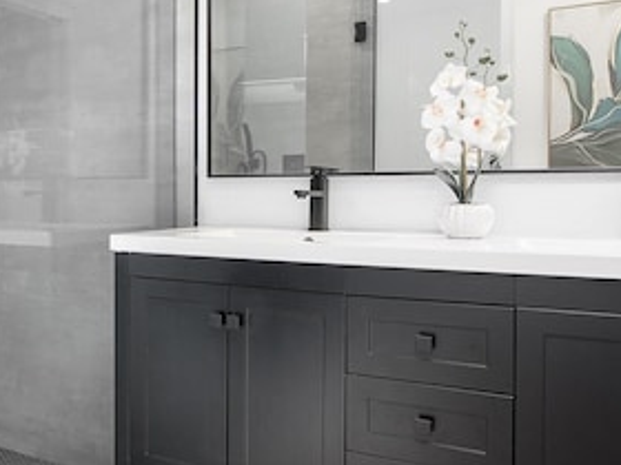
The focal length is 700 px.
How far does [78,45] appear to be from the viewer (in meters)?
1.97

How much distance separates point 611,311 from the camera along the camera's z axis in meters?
1.54

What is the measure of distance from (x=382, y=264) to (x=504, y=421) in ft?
1.31

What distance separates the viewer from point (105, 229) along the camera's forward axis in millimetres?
2098

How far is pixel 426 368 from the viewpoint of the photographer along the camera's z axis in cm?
165

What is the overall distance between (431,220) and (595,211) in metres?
0.41

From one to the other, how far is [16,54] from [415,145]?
116 cm

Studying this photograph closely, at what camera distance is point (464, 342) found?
163 cm

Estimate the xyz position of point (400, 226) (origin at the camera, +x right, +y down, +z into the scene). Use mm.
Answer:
(249, -22, 2186)

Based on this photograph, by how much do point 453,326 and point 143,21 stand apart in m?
1.40

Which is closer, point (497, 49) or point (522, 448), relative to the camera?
point (522, 448)

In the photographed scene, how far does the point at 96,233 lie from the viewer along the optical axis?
207 centimetres

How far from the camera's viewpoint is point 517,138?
6.67ft

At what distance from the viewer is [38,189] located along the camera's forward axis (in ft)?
6.03

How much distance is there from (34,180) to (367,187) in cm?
99

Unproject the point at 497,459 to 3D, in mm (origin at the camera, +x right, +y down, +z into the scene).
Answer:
(372, 468, 1621)

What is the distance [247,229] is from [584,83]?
3.45 ft

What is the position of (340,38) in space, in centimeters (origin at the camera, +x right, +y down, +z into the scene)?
(8, -60, 220)

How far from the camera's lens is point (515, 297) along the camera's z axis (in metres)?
1.59

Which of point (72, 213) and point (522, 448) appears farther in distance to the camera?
point (72, 213)
